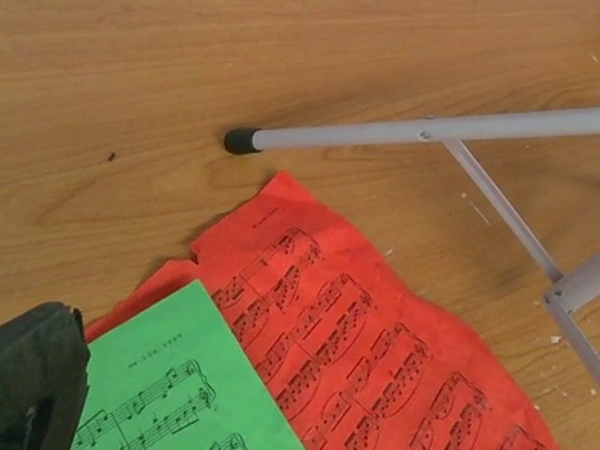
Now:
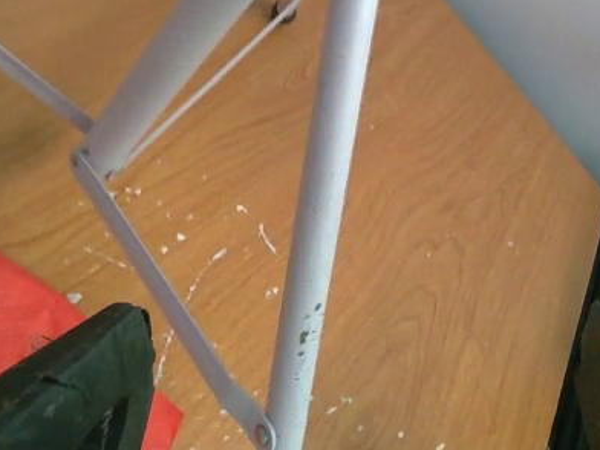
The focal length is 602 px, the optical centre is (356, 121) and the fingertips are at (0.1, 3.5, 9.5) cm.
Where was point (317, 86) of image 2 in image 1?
out of view
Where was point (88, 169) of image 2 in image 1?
[559, 305]
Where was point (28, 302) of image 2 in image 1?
[512, 399]
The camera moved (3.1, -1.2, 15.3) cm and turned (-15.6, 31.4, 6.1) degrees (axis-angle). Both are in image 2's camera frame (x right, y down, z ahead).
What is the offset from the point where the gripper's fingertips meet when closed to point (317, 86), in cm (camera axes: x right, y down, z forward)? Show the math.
Same point in image 1: out of view, so can't triangulate
Estimated depth ≈ 16.1 cm
Right of the camera = (x - centre x) · depth / focal length = (317 - 356) · 16.1 / 602 = -1.0 cm
Down from the camera = (y - centre y) · depth / focal length = (86 - 121) · 16.1 / 602 = -0.9 cm
Offset = (right, down, depth) - fingertips = (-1.0, -0.9, 16.1) - (0.1, 3.5, 9.5) = (-1.1, -4.4, 6.6) cm
Between the fingers? no
